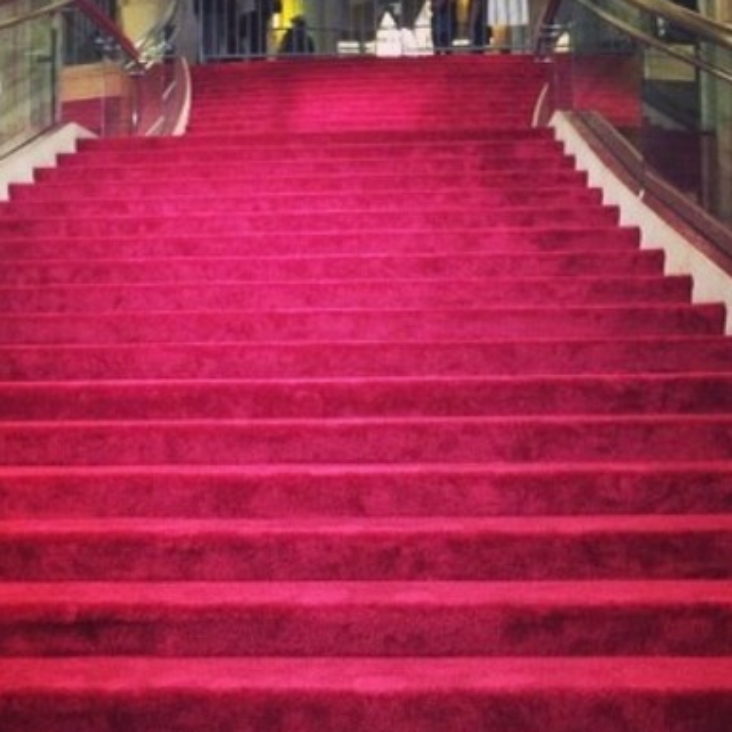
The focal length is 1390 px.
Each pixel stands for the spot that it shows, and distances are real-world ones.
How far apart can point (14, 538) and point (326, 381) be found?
1.18 meters

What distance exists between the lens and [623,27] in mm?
6621

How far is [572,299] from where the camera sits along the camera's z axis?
5.17 meters

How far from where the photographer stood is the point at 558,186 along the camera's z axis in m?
6.58

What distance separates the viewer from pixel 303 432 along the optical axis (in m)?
3.93

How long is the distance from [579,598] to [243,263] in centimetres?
273

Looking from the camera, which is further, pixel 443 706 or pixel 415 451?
pixel 415 451

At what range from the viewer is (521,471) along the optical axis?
364 centimetres

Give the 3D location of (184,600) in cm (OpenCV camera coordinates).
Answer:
(-41, 52, 313)

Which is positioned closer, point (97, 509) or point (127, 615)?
point (127, 615)

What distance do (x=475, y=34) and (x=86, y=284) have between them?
36.6ft

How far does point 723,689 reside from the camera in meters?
2.77

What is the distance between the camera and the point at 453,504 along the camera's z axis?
3.61 metres

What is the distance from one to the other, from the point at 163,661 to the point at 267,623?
24 centimetres

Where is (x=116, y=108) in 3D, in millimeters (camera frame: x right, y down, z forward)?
(-1705, -1756, 9405)

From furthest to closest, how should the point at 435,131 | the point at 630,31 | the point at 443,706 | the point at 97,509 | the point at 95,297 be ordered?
the point at 435,131 → the point at 630,31 → the point at 95,297 → the point at 97,509 → the point at 443,706

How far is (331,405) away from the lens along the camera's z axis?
4225mm

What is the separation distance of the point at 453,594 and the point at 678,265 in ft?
8.31

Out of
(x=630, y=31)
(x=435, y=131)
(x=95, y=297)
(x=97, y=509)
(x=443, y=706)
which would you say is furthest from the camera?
(x=435, y=131)

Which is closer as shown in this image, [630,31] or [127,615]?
[127,615]

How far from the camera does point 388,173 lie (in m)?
6.83

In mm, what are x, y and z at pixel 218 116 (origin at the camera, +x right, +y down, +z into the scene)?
(-1222, -2067, 11408)

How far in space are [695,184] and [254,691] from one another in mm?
3952
